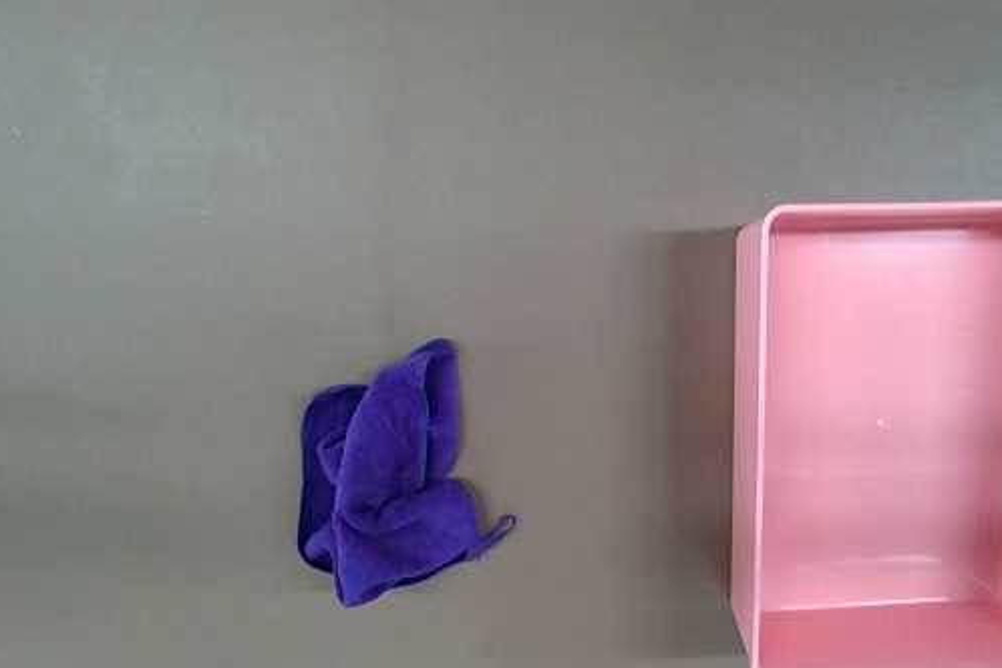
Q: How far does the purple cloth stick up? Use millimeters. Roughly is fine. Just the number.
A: 85
